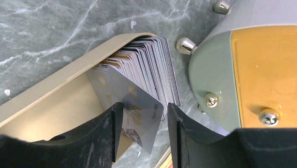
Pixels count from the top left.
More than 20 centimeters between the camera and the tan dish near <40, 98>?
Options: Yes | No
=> No
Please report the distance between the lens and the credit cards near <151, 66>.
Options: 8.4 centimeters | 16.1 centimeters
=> 16.1 centimeters
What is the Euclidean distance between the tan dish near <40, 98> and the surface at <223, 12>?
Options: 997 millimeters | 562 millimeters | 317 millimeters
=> 317 millimeters
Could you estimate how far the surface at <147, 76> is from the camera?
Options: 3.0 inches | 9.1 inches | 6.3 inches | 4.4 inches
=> 6.3 inches
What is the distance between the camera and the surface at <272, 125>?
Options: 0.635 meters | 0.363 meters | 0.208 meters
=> 0.208 meters
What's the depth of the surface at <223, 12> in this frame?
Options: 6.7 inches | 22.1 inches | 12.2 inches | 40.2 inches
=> 12.2 inches
